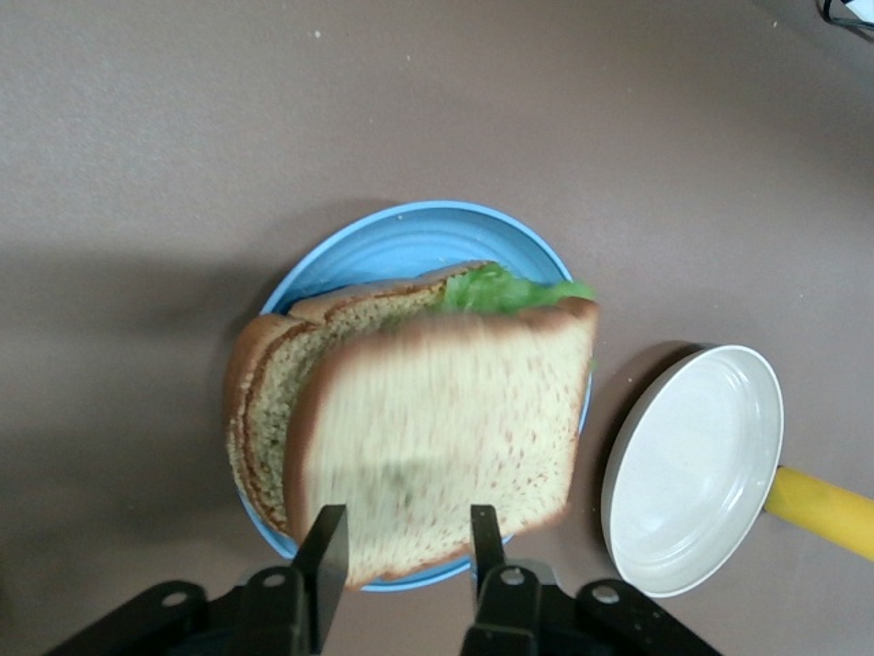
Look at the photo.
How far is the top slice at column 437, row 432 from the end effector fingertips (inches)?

2.2 inches

